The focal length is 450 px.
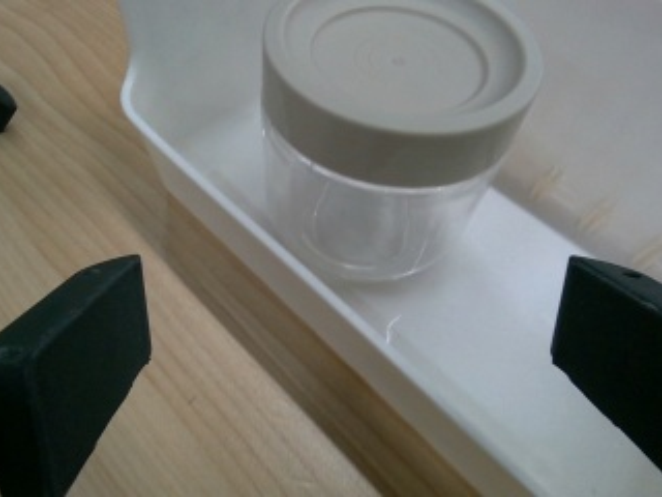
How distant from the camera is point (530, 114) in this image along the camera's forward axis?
0.20m

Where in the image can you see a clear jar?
(389, 145)

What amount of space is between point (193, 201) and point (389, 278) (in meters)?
0.09

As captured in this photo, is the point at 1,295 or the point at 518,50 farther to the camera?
the point at 1,295

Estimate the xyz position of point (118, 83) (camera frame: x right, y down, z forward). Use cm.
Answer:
(-11.9, -9.2, 24.5)

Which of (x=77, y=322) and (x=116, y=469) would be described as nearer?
(x=77, y=322)

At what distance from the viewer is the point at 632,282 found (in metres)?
0.08

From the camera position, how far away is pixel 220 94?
0.706ft

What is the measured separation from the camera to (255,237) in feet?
0.45

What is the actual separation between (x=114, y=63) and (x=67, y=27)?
0.05 metres

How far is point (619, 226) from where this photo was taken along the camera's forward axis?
0.643 ft

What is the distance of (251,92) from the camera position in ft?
0.75

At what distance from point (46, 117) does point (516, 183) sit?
23.9 centimetres

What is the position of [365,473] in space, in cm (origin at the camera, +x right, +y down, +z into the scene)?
(1.1, 7.4, 14.9)

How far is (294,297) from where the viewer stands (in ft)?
0.50

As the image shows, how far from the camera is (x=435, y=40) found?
139mm

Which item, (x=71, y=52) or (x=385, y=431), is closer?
(x=385, y=431)

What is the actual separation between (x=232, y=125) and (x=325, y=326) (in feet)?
0.42
